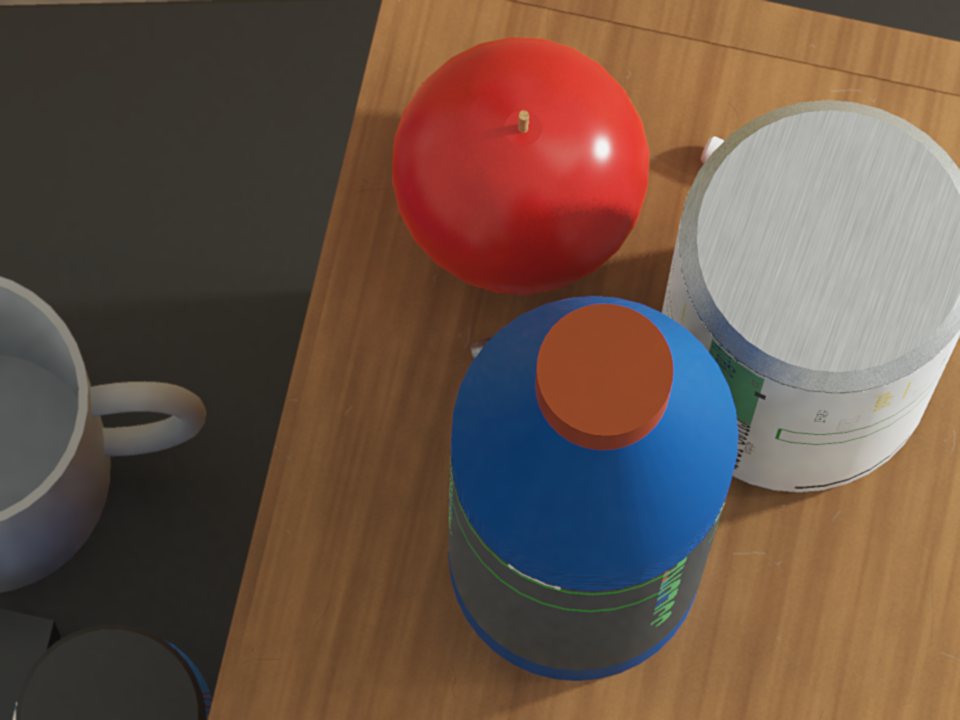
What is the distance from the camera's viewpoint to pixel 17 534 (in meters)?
1.339

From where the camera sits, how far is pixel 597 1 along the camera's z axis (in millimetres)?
1101

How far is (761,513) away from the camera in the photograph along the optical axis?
1063mm

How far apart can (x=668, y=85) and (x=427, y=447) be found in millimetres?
121

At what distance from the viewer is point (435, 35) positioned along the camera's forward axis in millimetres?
1098

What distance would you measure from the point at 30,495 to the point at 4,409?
0.360ft

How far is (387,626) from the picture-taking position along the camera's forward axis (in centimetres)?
105.4

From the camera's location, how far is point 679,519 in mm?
921

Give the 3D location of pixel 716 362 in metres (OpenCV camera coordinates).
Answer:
(0.058, 0.001, 0.981)

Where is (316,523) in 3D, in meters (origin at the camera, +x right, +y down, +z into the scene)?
(-0.043, 0.043, 1.061)

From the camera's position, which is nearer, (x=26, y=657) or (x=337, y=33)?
(x=26, y=657)

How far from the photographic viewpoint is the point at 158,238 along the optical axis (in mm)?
1443

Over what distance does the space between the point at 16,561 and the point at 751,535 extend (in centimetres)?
38.7

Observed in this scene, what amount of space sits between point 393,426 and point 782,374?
14.4 centimetres

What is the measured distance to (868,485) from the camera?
106.6cm

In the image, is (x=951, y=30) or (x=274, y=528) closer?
(x=274, y=528)

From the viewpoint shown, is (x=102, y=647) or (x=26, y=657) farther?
(x=26, y=657)
